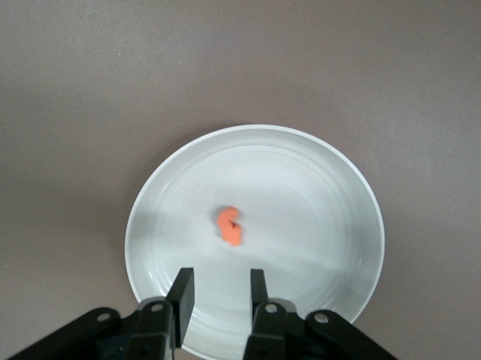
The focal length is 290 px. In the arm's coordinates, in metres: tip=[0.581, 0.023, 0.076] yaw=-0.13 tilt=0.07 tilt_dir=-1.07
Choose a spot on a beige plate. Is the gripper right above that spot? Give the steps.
Beige plate: at (255, 157)
Going straight down, the gripper lands at: (224, 239)
Gap right in the image ≈ 0.026 m
Gap up in the image ≈ 0.066 m
Image right, in the arm's axes = (cos(yaw), sin(yaw)) = (cos(-0.13), sin(-0.13)) = (0.992, -0.130)
Image up, in the arm's axes = (-sin(yaw), cos(yaw)) = (0.130, 0.992)
Move = gap right * image right + gap up * image up = 0.026 * (0.992, -0.130) + 0.066 * (0.130, 0.992) = (0.034, 0.062) m
Goal = tip + move = (0.581, 0.023) + (0.034, 0.062) = (0.615, 0.085) m
Length of the move = sqrt(0.034^2 + 0.062^2) = 0.071 m
Lined up (within 0.02 m)? 0.071 >= 0.02, so no
